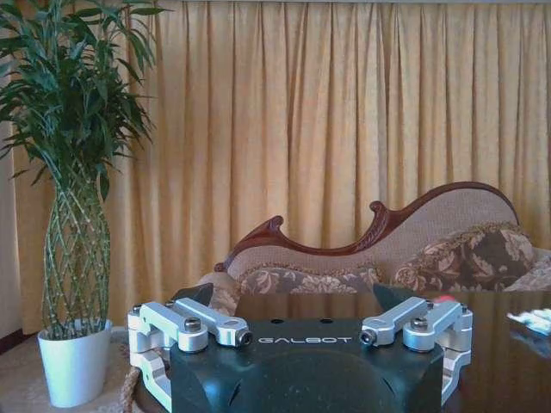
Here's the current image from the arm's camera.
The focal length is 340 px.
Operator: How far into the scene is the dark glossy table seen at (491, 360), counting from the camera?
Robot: 0.42 m
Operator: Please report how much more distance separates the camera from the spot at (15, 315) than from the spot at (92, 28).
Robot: 0.36 m
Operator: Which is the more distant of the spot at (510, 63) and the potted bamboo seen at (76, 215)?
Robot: the spot at (510, 63)
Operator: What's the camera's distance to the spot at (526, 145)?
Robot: 2.48 m
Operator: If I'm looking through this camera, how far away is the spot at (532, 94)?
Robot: 2.45 m
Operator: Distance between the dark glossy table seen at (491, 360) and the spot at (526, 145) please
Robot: 2.68 m
